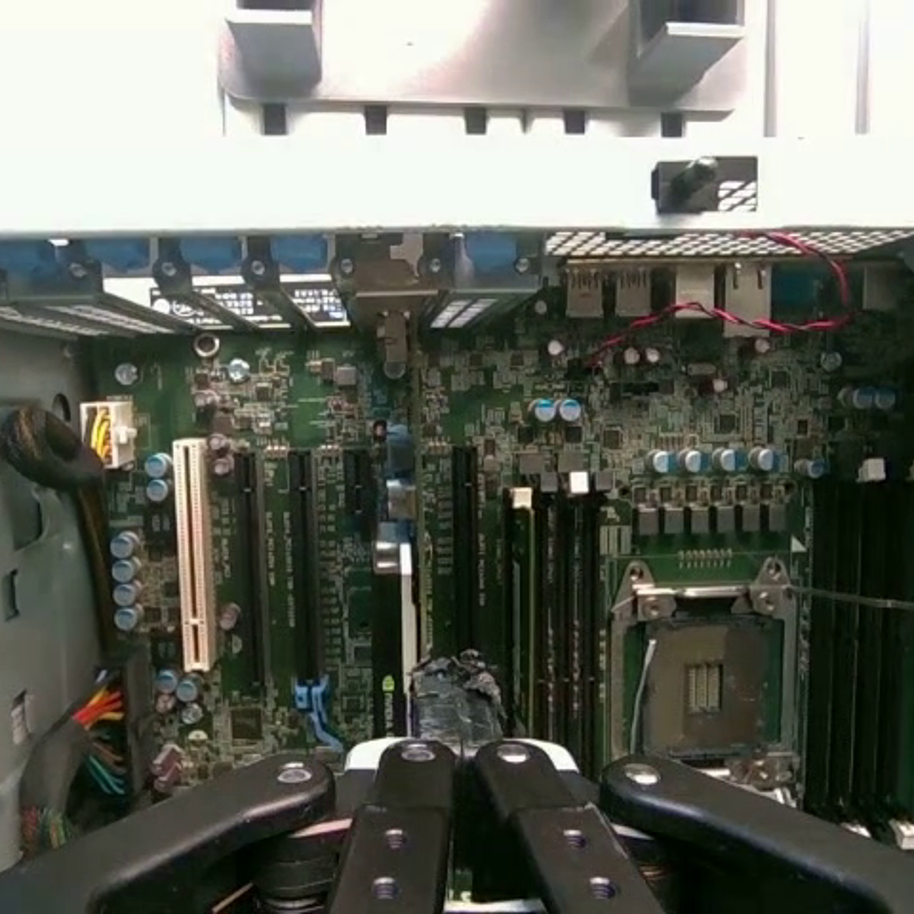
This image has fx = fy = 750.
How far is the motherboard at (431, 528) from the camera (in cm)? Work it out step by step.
True size ≈ 27.4 cm
Opposite edges: (115, 533), (816, 522)
Apparent size = √((816 - 115)² + (533 - 522)²) = 701 px
Depth = focal length × true size / apparent size = 750 × 27.4 / 701 = 29.3 cm
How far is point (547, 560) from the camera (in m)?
0.290
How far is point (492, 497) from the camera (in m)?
0.290
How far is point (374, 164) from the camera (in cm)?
13.2
